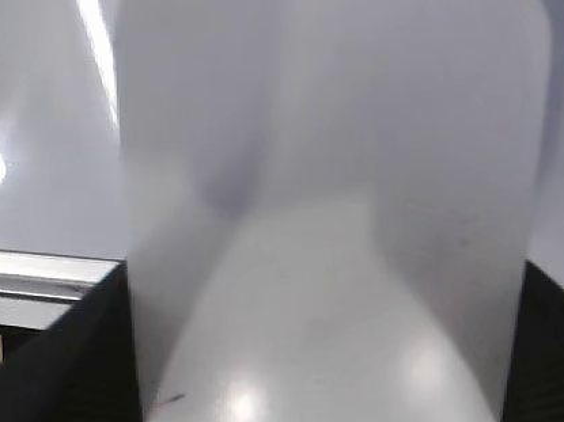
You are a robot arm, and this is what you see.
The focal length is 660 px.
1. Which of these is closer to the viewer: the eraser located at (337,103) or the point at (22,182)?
eraser located at (337,103)
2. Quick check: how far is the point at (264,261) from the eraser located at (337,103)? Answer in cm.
2.6
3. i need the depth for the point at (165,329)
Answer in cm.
10.4
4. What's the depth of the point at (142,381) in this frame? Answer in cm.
11.0
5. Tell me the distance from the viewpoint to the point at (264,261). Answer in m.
0.098
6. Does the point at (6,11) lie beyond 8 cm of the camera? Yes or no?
yes
